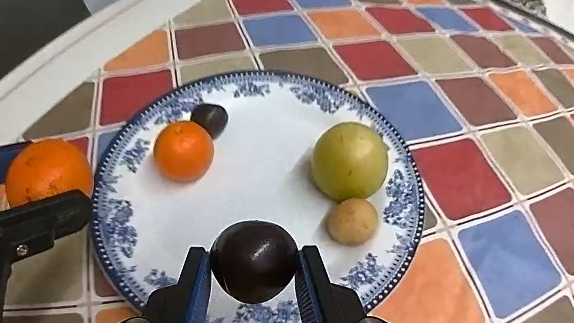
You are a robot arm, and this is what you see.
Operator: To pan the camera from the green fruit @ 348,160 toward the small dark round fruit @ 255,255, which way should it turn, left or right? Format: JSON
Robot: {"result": "left"}
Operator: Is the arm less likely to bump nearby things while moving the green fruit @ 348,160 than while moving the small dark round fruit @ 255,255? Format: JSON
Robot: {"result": "no"}
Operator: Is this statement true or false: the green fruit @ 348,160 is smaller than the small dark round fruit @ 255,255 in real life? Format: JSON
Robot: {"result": "false"}
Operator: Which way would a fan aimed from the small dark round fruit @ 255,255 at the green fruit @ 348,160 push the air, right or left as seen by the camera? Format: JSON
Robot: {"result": "right"}
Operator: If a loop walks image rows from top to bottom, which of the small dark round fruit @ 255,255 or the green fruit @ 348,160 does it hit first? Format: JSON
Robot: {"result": "the green fruit"}
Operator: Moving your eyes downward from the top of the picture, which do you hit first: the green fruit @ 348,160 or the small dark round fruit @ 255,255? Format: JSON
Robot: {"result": "the green fruit"}
